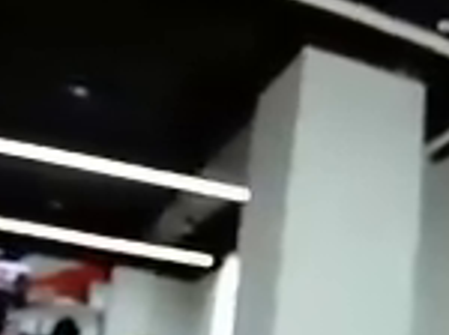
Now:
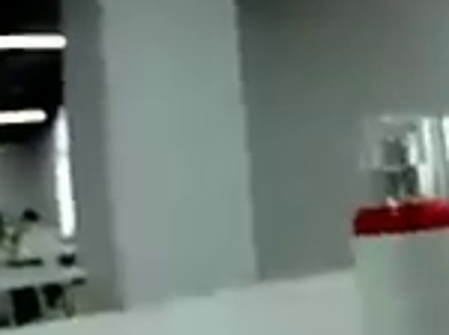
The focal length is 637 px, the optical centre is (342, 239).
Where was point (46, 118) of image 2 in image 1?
[213, 264]
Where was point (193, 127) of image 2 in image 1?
[362, 303]
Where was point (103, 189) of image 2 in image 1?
out of view
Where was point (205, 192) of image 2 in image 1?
out of view
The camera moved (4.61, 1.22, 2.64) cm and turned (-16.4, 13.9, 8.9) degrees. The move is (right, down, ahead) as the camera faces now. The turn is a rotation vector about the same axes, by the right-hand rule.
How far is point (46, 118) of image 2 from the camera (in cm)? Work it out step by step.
Match in image 1: (213, 264)
Lens distortion: too large to triangulate
Depth by eye ≈ 471.9 cm
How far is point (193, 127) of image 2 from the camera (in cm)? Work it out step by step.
Match in image 1: (362, 303)
Lens distortion: too large to triangulate
Depth by eye ≈ 283.5 cm
